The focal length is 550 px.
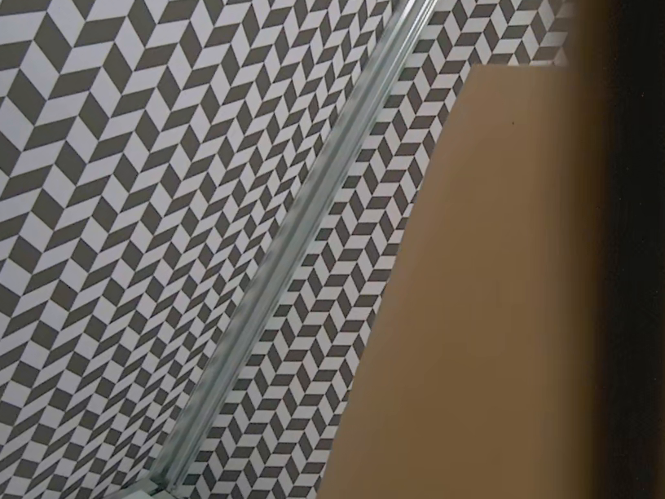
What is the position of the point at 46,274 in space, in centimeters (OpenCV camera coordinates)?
(-21.9, 2.3, 57.8)

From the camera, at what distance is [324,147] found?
30.65 inches

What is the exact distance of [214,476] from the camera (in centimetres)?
88.2

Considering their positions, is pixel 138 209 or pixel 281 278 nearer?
pixel 138 209

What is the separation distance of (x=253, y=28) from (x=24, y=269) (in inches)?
10.55

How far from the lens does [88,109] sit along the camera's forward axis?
523 millimetres

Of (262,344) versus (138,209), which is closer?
(138,209)

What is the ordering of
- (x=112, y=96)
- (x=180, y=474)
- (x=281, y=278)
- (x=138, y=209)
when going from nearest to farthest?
1. (x=112, y=96)
2. (x=138, y=209)
3. (x=281, y=278)
4. (x=180, y=474)

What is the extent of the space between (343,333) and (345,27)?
36.8 centimetres

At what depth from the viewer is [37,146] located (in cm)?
51.1

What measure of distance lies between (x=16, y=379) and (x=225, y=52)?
0.328 meters

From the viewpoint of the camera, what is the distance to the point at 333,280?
2.647ft

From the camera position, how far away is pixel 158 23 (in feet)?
1.712

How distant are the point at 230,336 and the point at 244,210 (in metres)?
0.194

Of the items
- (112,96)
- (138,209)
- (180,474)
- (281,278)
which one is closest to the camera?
(112,96)

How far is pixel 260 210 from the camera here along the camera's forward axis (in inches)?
29.66

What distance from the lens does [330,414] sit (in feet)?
2.661

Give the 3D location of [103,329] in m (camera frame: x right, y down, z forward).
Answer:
(-0.209, 0.078, 0.664)

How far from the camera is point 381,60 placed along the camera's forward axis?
757 millimetres

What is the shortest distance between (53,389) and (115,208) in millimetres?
188

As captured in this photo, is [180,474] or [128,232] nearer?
[128,232]

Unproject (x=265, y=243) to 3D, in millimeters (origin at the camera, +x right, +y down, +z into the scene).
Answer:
(-77, -4, 800)

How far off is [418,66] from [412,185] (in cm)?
14.9
